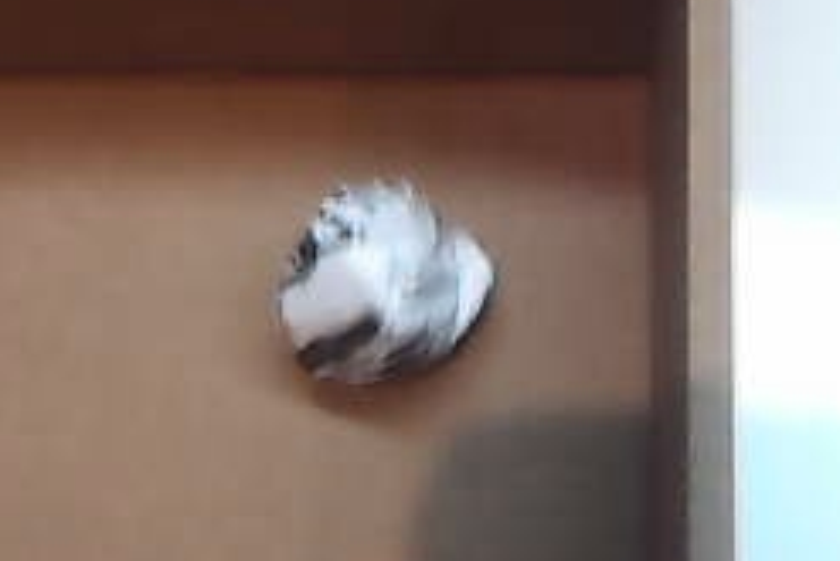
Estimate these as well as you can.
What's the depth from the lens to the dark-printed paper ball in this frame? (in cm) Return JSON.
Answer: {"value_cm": 23.2}
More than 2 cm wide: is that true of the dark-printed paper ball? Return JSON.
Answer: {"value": true}
